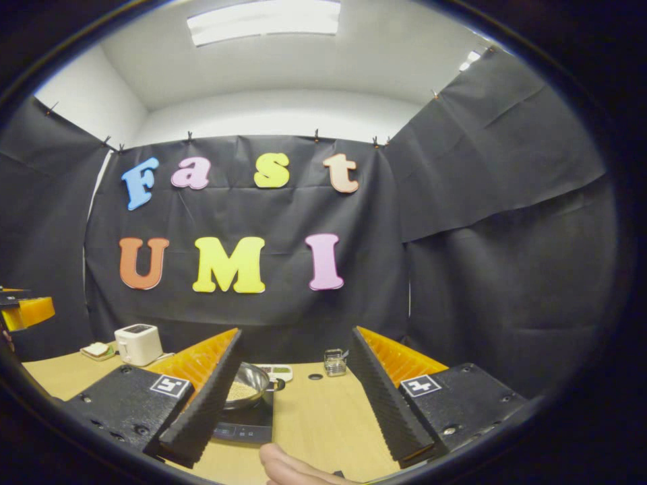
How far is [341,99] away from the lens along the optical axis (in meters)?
1.918

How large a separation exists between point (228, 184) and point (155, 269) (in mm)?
666

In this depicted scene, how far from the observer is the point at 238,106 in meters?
1.674

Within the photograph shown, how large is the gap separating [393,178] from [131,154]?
1.761 meters

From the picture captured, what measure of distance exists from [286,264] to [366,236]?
17.57 inches

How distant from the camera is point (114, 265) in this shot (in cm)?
73.8

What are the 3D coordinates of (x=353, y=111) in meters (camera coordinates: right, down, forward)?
(0.367, -1.543, 1.864)

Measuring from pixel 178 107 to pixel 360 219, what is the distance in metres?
2.553

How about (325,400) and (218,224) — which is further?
(218,224)

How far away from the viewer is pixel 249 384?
0.469m

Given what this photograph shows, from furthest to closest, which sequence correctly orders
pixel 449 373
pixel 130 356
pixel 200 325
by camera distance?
pixel 200 325 > pixel 130 356 > pixel 449 373

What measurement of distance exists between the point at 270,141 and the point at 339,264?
0.963 metres

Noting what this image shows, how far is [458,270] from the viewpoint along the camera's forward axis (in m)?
0.733

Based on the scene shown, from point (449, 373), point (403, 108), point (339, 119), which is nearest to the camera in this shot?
point (449, 373)

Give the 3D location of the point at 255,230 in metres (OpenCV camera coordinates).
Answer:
(-0.344, -0.073, 1.058)

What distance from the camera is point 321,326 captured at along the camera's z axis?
97.3 cm

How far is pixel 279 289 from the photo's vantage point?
0.989m

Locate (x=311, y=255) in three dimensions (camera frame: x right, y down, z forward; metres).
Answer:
(-0.060, 0.072, 1.054)

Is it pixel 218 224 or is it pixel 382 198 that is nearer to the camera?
pixel 218 224

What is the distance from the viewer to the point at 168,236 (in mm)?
924

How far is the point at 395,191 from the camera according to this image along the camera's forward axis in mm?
1197

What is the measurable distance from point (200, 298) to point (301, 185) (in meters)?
0.860

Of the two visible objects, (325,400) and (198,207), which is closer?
(325,400)
